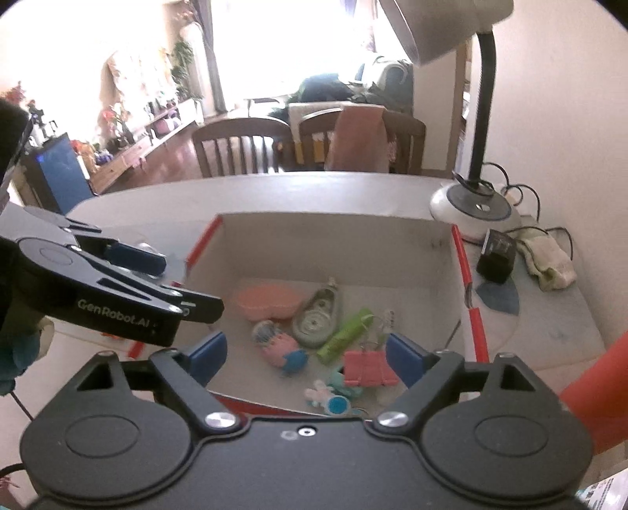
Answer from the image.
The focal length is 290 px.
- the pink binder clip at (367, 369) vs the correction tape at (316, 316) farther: The correction tape
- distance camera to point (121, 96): 254.9 centimetres
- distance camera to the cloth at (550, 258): 35.2 centimetres
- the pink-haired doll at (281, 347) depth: 28.9 centimetres
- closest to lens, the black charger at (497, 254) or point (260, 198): The black charger at (497, 254)
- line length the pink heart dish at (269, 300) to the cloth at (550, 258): 43.6 centimetres
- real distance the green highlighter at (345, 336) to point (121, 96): 385.4 centimetres
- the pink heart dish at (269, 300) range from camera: 32.8 centimetres
